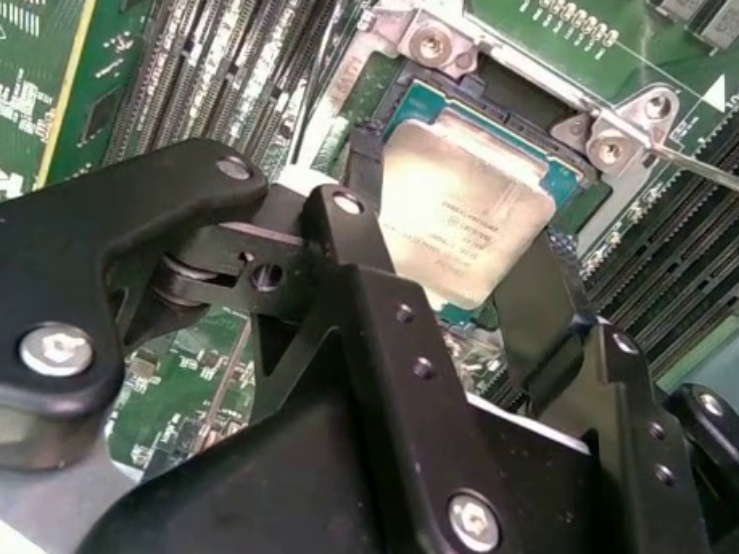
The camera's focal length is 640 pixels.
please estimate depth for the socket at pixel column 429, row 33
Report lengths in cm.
About 12.9 cm
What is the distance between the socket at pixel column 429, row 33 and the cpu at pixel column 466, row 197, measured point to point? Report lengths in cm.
About 3.7 cm
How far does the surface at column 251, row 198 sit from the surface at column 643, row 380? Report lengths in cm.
About 7.2 cm
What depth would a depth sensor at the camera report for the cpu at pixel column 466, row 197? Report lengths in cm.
About 14.4 cm
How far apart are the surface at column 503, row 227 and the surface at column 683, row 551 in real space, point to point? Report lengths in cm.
About 8.7 cm
